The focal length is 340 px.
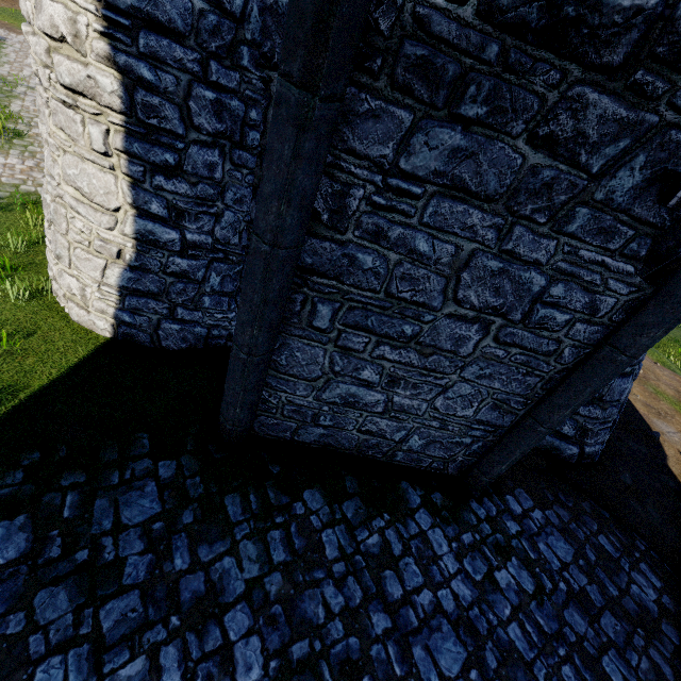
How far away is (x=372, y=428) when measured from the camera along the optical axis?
4.96 metres

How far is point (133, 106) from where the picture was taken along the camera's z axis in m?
4.06

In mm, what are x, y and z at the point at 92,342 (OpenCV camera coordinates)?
(-3951, 25, 5414)

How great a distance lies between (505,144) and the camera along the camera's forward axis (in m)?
2.64

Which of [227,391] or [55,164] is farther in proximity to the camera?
[55,164]

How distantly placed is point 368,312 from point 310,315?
0.64 meters

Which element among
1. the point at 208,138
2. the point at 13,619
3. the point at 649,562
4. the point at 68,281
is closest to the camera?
the point at 13,619

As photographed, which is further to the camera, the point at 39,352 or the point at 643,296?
the point at 39,352

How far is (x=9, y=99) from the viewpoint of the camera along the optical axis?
38.7 feet

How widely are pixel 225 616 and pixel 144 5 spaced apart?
637 centimetres

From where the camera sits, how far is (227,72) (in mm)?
4164

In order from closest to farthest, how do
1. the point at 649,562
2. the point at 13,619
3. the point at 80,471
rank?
the point at 13,619 < the point at 80,471 < the point at 649,562

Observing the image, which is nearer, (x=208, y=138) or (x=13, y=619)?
(x=13, y=619)

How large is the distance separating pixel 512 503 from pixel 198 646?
196 inches

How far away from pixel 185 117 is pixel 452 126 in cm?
343

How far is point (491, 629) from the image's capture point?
13.9 feet

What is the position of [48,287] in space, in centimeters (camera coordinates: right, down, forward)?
(-512, -92, 597)

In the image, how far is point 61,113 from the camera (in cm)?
418

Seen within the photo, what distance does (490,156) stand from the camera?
2709 mm

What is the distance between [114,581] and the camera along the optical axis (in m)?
3.38

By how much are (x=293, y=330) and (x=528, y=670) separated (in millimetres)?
4872

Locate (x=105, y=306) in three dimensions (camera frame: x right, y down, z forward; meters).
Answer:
(-3.69, -0.53, 5.36)

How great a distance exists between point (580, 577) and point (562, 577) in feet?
1.17
